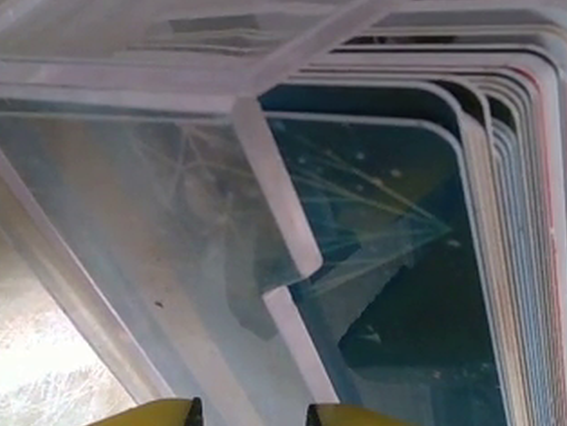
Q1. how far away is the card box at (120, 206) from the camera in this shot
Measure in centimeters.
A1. 7.9 cm

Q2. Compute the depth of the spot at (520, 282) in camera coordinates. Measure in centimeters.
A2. 7.0 cm

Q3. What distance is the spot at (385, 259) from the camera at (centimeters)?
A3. 6.7 cm

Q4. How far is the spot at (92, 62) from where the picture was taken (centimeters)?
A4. 6.7 cm

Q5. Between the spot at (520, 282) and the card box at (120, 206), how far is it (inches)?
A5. 1.7 in

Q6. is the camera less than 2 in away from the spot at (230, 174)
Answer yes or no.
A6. no

